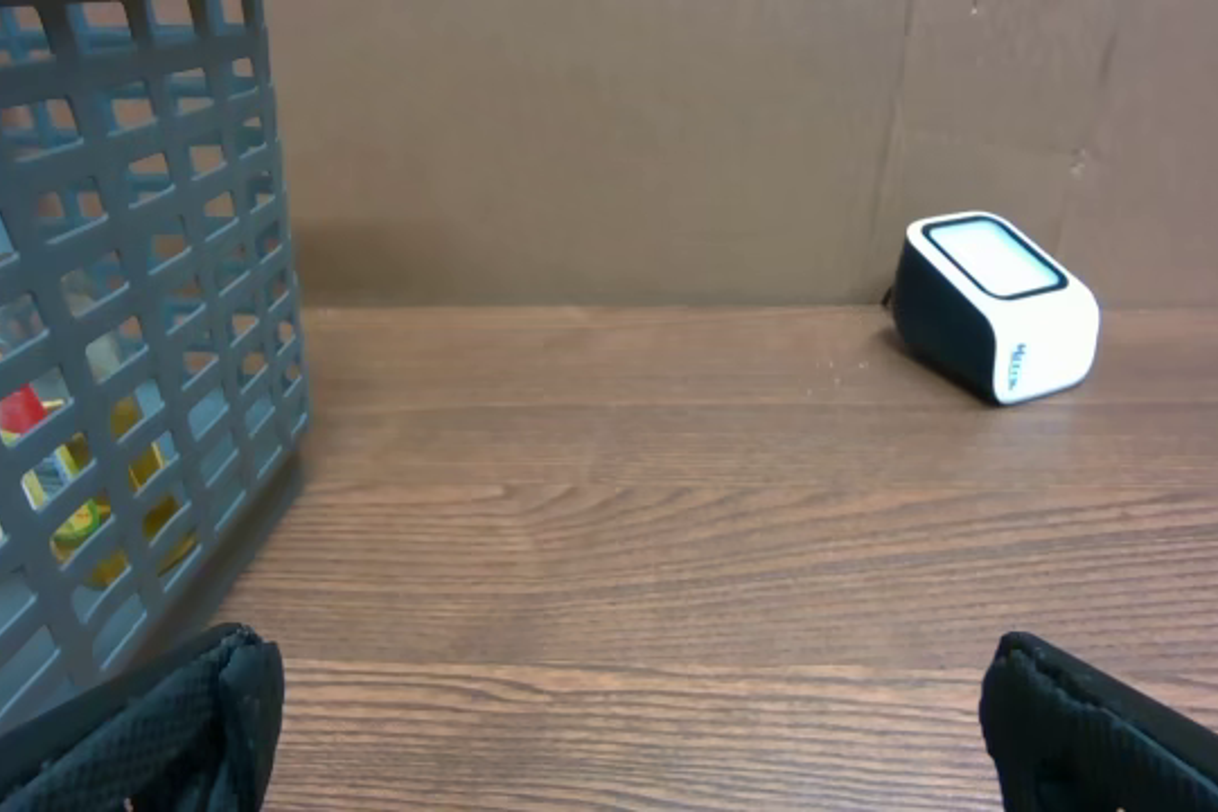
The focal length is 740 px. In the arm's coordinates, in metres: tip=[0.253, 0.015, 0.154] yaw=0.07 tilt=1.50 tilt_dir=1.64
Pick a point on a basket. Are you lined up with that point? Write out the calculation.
Basket: pixel (190, 339)
Spot straight below the gripper: below the picture
Gap right in the picture ≈ -0.160 m
Gap up in the picture ≈ 0.186 m
Picture right, in the arm's axes = (cos(yaw), sin(yaw)) = (cos(0.07), sin(0.07)) = (0.998, 0.070)
Picture up, in the arm's axes = (-sin(yaw), cos(yaw)) = (-0.070, 0.998)
Move = gap right × picture right + gap up × picture up = -0.160 × (0.998, 0.070) + 0.186 × (-0.070, 0.998) = (-0.173, 0.174) m
Target = tip + move = (0.253, 0.015) + (-0.173, 0.174) = (0.080, 0.189) m
Length of the move = √((-0.173)² + 0.174²) = 0.245 m
Lined up (within 0.02 m)? 0.245 ≥ 0.02, so no
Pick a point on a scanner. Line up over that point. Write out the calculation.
Scanner: pixel (998, 339)
Spot straight below the gripper: below the picture
Gap right in the picture ≈ 0.231 m
Gap up in the picture ≈ 0.338 m
Picture right, in the arm's axes = (cos(yaw), sin(yaw)) = (cos(0.07), sin(0.07)) = (0.998, 0.070)
Picture up, in the arm's axes = (-sin(yaw), cos(yaw)) = (-0.070, 0.998)
Move = gap right × picture right + gap up × picture up = 0.231 × (0.998, 0.070) + 0.338 × (-0.070, 0.998) = (0.207, 0.353) m
Target = tip + move = (0.253, 0.015) + (0.207, 0.353) = (0.460, 0.368) m
Length of the move = √(0.207² + 0.353²) = 0.409 m
Lined up before the move (within 0.02 m)? 0.409 ≥ 0.02, so no
